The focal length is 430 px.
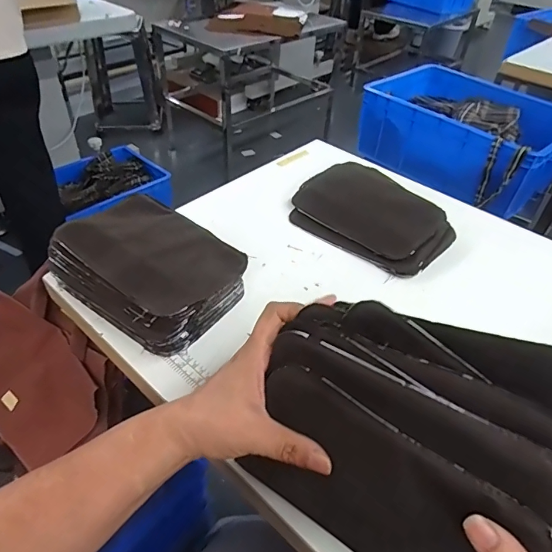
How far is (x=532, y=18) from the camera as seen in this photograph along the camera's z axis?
2027mm

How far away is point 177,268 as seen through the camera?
44.8cm

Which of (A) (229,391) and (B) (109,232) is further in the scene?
(B) (109,232)

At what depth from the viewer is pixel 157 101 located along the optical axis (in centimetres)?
245.5

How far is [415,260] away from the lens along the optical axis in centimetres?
54.8

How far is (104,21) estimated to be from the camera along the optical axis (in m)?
1.49

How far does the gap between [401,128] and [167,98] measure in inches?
61.45

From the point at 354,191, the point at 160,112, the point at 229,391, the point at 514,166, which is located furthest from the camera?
the point at 160,112

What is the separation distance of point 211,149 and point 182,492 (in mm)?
2038

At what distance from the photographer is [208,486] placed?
85.4 centimetres

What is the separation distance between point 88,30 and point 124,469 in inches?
64.04

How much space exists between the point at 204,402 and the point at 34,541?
130 millimetres

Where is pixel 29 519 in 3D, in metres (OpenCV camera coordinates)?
(-0.152, 0.151, 0.268)

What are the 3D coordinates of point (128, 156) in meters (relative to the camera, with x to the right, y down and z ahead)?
(-0.639, -0.515, 1.871)

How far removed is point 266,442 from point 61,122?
5.436 feet

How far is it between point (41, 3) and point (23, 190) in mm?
642

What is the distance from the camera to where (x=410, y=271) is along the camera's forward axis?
1.782ft

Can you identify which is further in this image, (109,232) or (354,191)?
(354,191)

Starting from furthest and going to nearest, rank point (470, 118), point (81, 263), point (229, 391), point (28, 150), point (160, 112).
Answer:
point (160, 112), point (28, 150), point (470, 118), point (81, 263), point (229, 391)

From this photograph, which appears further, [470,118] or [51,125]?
[51,125]

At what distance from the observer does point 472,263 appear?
555 millimetres

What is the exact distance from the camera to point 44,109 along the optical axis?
1.46m

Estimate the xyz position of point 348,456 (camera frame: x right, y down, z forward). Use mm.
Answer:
(52, 127, 306)
